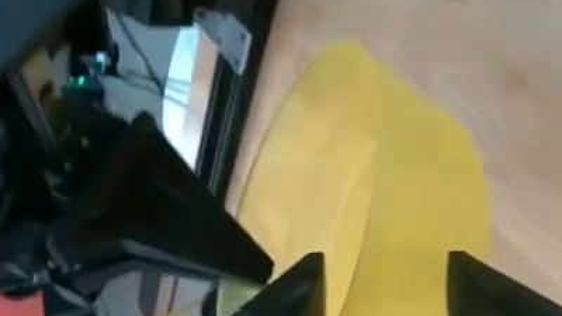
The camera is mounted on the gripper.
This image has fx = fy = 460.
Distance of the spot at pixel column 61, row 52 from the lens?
Around 14.8 centimeters.
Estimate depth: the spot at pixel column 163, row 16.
47.1 centimeters, roughly.
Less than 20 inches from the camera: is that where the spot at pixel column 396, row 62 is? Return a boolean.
true
